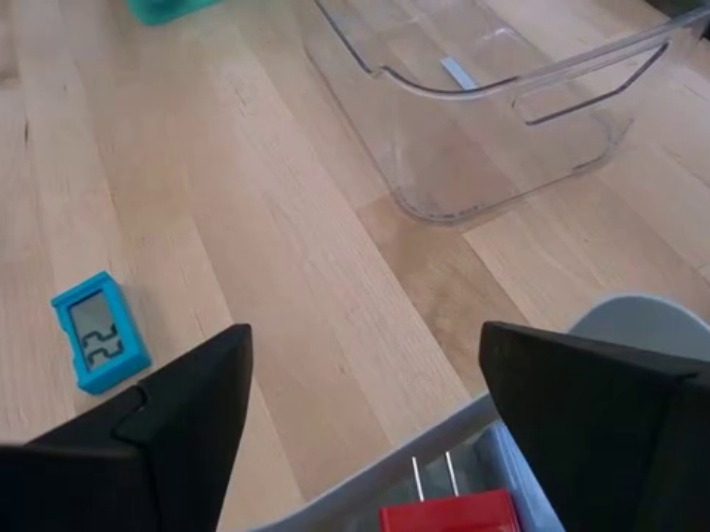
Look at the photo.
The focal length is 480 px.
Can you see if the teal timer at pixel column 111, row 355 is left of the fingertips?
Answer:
yes
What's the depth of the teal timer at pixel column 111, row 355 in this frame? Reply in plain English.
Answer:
The depth of the teal timer at pixel column 111, row 355 is 25.7 cm.
